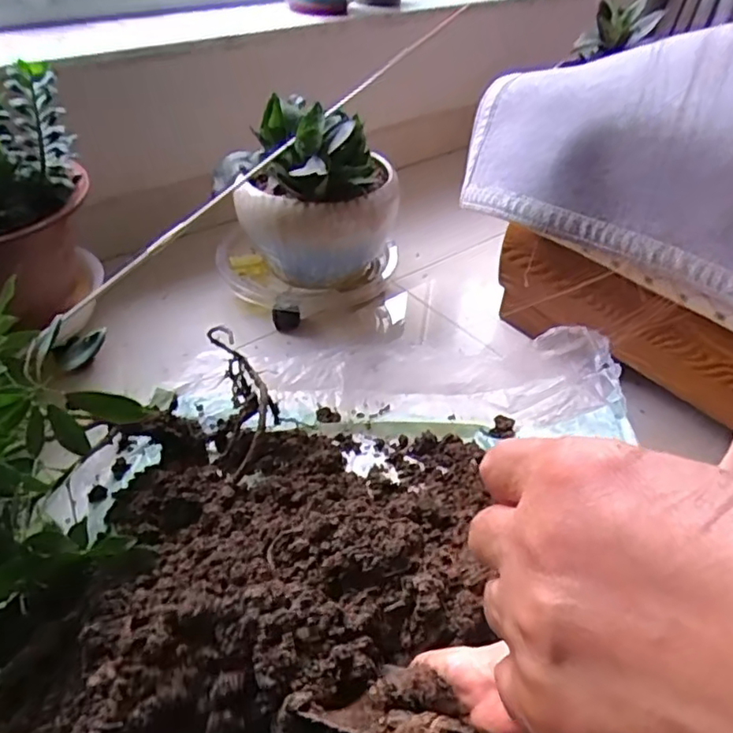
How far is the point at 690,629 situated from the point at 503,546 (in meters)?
0.059

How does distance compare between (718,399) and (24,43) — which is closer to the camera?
(718,399)

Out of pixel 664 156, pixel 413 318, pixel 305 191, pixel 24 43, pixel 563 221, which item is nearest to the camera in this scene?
pixel 664 156

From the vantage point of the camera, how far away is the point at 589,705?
13.5 cm

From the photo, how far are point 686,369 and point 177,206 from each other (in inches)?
35.71

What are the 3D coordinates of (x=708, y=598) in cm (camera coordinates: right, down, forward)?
(7.0, 4.7, 12.4)

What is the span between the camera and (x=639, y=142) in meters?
0.648

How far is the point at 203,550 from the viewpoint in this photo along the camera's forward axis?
0.579 m

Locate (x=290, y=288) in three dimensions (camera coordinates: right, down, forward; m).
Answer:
(-0.119, -0.121, 0.950)

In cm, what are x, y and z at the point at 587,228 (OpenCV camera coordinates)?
(25.6, -16.0, 70.4)

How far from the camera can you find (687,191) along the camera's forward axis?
0.621m

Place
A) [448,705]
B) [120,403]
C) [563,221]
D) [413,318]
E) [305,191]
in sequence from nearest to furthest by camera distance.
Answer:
1. [448,705]
2. [120,403]
3. [563,221]
4. [305,191]
5. [413,318]

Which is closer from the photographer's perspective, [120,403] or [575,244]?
[120,403]

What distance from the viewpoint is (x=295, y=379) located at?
86.2 centimetres

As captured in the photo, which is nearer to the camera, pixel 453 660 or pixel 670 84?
pixel 453 660

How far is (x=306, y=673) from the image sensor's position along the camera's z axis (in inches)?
18.31

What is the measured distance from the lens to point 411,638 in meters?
0.501

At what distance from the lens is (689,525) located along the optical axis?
135mm

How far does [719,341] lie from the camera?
28.09 inches

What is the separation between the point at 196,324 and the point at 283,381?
0.191 metres

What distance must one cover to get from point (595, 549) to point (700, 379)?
2.376 ft

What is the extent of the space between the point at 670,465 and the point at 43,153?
78.4cm

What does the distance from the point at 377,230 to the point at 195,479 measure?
0.443 meters
